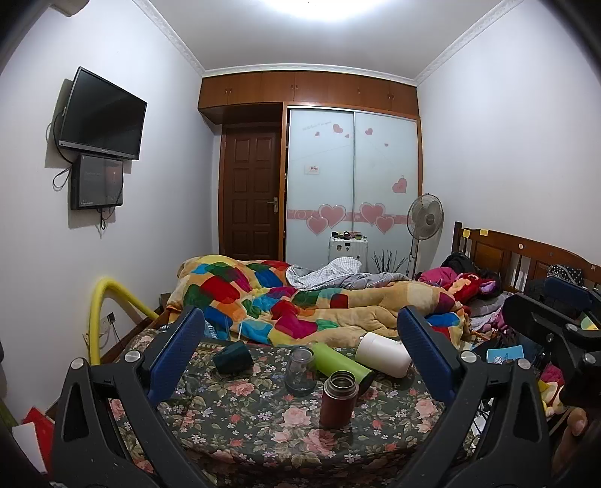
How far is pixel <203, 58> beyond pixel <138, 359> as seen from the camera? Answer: 5.4 feet.
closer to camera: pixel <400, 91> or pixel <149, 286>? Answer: Pixel <149, 286>.
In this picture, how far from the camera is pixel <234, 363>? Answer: 1.5 feet.
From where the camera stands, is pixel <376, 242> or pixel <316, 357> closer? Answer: Pixel <316, 357>.
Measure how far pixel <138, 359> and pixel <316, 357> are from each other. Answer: 1.6 feet.
